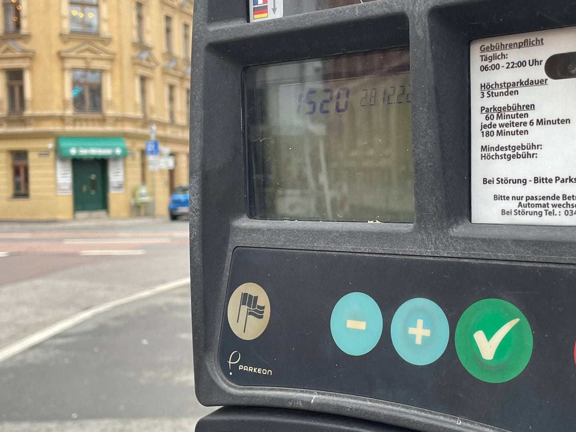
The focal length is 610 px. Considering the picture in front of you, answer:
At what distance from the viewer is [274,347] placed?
51.8 inches

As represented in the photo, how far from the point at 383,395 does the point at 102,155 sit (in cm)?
2350

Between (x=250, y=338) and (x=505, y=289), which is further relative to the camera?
(x=250, y=338)

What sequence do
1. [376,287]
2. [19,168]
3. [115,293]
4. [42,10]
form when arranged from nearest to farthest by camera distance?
[376,287], [42,10], [115,293], [19,168]

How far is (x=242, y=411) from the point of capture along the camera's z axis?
1370 mm

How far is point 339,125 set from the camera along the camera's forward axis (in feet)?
4.11

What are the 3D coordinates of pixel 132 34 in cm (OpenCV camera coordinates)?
(-151, -177, 607)

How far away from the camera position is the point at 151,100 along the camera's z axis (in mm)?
20029

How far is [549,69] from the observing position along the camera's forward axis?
3.34 ft

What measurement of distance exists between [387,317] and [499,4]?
60 cm

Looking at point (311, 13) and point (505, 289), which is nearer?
point (505, 289)

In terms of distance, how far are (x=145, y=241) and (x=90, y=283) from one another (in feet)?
19.7

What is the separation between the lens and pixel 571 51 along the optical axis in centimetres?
99

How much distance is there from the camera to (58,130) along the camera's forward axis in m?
19.2

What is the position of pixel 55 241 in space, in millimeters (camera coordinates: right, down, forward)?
(-5747, 619, 15575)

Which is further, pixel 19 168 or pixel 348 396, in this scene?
pixel 19 168

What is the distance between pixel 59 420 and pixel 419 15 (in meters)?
3.73

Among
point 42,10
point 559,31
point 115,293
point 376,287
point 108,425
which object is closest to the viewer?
point 559,31

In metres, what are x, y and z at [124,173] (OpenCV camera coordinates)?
(-6.57, -1.73, 25.13)

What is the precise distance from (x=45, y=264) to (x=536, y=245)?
11.3m

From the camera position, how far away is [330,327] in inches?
48.9

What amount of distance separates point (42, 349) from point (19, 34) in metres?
4.46

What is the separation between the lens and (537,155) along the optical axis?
1039 mm
